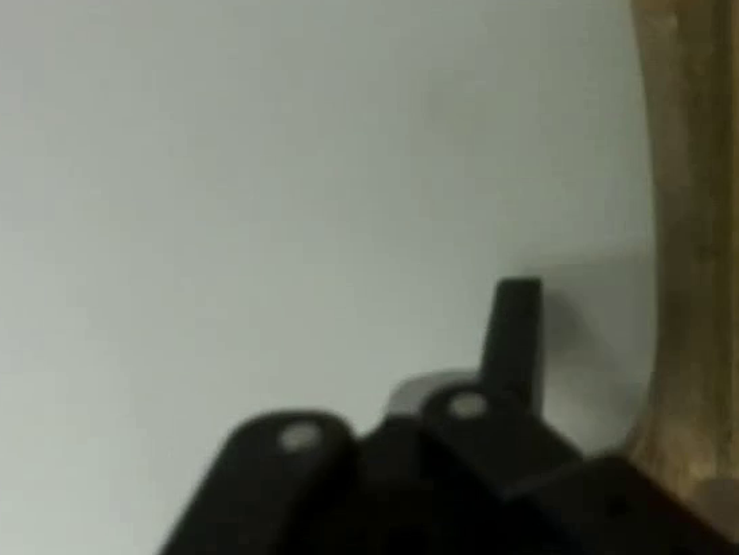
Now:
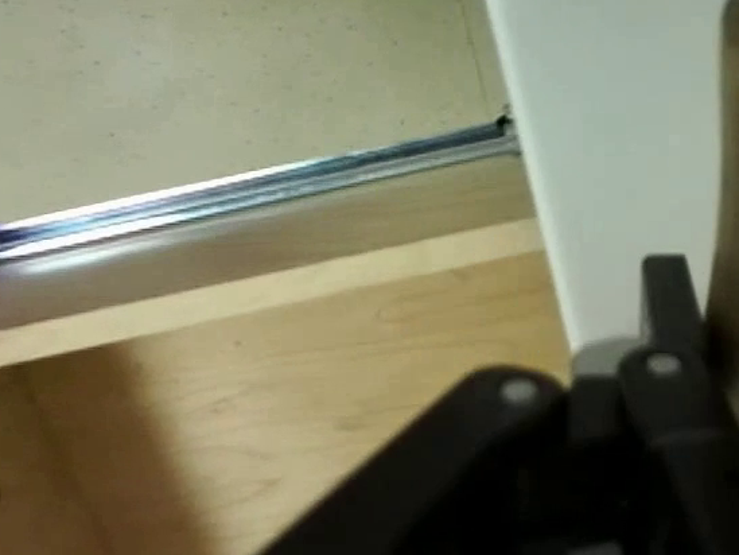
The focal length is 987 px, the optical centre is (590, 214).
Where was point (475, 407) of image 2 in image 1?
on the gripper
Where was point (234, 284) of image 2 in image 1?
out of view
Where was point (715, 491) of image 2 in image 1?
on the gripper
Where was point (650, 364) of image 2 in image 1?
on the gripper
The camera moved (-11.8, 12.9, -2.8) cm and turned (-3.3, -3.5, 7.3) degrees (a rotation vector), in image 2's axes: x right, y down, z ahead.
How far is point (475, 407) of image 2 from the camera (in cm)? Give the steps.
Match in image 1: it moves with the camera, so can't triangulate
Depth: about 11.6 cm
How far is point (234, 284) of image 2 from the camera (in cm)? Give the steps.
Match in image 1: out of view, so can't triangulate
Depth: about 31.9 cm
